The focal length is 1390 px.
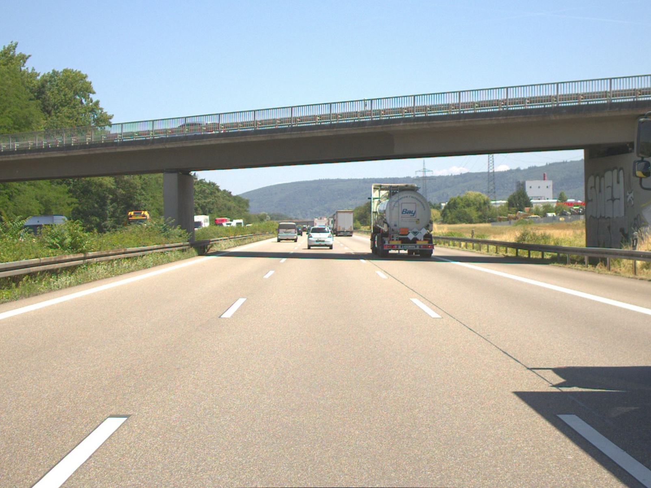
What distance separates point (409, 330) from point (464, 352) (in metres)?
3.45

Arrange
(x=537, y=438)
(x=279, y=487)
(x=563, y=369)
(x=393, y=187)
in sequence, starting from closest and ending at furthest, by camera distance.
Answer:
(x=279, y=487) → (x=537, y=438) → (x=563, y=369) → (x=393, y=187)

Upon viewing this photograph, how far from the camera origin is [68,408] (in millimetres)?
11524

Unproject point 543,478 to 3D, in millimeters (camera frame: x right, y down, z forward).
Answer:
(1321, 1412, 8435)

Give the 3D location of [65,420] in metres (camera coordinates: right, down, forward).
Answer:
(-2.02, 1.36, 10.84)

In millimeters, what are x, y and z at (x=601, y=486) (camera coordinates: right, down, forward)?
(1633, 1429, 8235)

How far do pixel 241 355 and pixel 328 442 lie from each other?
6405 millimetres

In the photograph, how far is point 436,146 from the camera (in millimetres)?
64533

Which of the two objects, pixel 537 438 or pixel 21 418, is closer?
pixel 537 438

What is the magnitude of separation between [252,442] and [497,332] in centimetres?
1050

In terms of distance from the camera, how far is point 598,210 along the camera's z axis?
221 feet

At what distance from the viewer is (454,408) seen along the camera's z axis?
11.7m

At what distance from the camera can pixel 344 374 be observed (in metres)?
14.2

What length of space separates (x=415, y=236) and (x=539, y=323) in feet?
152

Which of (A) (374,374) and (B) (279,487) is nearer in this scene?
(B) (279,487)

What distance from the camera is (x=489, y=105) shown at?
6198cm

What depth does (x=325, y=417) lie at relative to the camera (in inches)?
438

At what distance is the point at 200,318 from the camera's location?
2248 centimetres

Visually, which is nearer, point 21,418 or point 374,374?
point 21,418

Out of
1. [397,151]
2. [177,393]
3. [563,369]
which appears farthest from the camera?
[397,151]

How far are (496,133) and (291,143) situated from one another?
12.5 meters

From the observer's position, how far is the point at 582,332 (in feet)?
64.8

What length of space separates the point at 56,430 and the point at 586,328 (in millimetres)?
11849
